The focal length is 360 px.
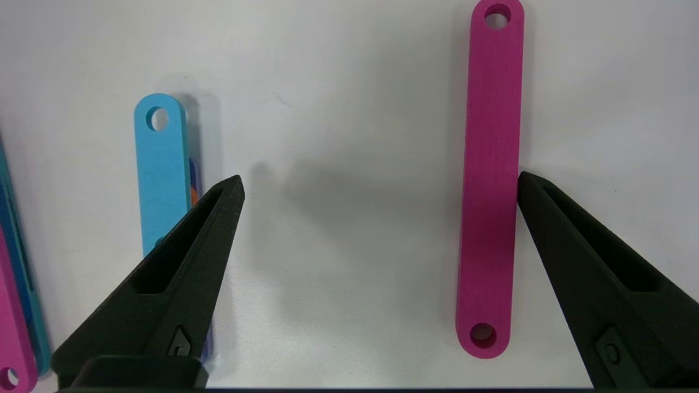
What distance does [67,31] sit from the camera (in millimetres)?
156

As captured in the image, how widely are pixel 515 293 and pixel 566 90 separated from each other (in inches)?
2.99

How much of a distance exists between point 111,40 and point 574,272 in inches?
7.65

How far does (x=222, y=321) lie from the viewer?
0.473 ft

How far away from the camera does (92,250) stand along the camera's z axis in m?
0.153

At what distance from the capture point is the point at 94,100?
0.503 feet

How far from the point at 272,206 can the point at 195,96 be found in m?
0.056

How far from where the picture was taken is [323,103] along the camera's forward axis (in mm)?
140

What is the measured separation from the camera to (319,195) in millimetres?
139

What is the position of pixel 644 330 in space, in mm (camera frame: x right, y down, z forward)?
(57, 25, 69)

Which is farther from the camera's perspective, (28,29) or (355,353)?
(28,29)

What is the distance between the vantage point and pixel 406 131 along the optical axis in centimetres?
13.5

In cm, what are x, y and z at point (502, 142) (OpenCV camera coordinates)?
(5.1, -2.0, 12.1)

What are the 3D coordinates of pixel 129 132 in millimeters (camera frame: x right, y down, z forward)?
(-95, -29, 151)

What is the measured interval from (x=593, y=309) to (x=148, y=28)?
0.187 m

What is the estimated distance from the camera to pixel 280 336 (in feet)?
0.461

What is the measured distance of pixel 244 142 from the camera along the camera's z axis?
144mm

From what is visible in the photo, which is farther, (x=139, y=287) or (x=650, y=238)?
(x=650, y=238)

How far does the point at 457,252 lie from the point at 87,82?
172 mm

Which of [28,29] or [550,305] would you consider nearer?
[550,305]

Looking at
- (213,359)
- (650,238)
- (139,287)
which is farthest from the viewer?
(213,359)

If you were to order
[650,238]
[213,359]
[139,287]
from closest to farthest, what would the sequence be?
[139,287], [650,238], [213,359]

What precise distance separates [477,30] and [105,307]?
0.135 meters
